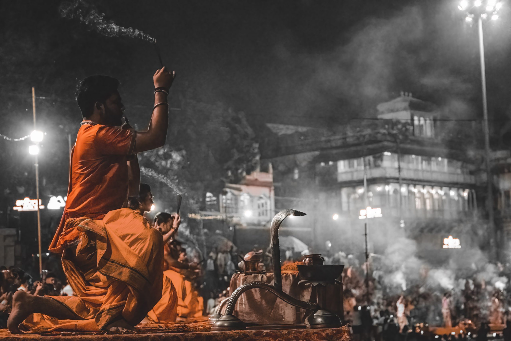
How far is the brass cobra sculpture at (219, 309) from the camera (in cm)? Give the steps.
Opposite edges: (229, 297), (210, 323)
Actual span: about 27.4 cm
Span in pixels = sqrt((229 - 210)^2 + (323 - 297)^2) = 32 px
Focal length: about 550 px
Depth = focal length * actual span / span in pixels = 550 * 27.4 / 32 = 470.9 cm
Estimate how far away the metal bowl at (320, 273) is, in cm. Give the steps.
Opposite edges: (298, 272), (341, 272)
Actual span: about 34.0 cm
Span in pixels = 341 - 298 = 43 px
Depth = focal length * actual span / span in pixels = 550 * 34.0 / 43 = 434.9 cm
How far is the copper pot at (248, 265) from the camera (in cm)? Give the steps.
Opposite edges: (238, 265), (258, 266)
Actual span: about 21.6 cm
Span in pixels = sqrt((258 - 238)^2 + (266 - 265)^2) = 20 px
Depth = focal length * actual span / span in pixels = 550 * 21.6 / 20 = 594.0 cm
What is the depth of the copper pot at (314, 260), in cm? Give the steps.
Opposite edges: (302, 259), (324, 259)
Actual span: about 18.5 cm
Span in pixels = 324 - 302 = 22 px
Depth = focal length * actual span / span in pixels = 550 * 18.5 / 22 = 462.5 cm
